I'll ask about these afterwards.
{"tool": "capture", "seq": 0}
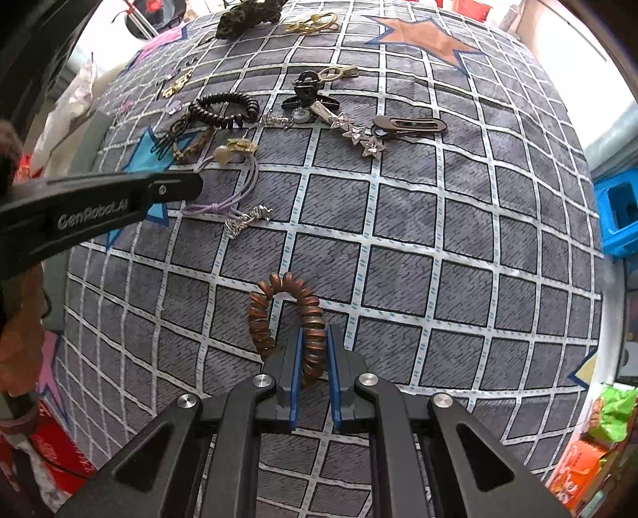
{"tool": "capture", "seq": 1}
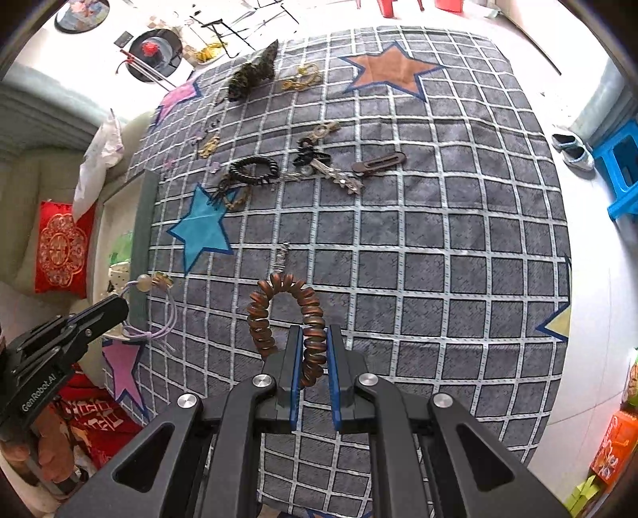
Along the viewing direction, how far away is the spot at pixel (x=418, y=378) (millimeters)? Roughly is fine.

191mm

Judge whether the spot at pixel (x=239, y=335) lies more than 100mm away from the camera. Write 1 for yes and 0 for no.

1

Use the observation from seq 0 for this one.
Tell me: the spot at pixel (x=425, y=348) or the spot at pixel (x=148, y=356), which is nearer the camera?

the spot at pixel (x=425, y=348)

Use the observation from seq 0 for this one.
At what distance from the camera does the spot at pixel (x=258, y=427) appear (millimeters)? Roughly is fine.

65mm

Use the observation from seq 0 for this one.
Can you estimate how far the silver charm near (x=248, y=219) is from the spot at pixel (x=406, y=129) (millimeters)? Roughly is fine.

122mm

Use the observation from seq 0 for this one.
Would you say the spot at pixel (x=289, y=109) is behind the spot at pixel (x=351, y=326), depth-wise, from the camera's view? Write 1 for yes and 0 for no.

1

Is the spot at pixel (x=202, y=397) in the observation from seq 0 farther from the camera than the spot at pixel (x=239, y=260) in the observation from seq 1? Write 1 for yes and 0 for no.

0

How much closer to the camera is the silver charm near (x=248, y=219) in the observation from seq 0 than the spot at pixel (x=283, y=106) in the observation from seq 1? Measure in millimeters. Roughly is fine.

135mm

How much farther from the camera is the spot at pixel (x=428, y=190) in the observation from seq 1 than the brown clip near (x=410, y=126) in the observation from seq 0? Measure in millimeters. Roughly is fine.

71mm

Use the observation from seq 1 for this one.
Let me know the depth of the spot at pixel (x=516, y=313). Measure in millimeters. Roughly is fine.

166mm

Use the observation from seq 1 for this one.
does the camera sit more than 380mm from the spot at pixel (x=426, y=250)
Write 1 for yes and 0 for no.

0

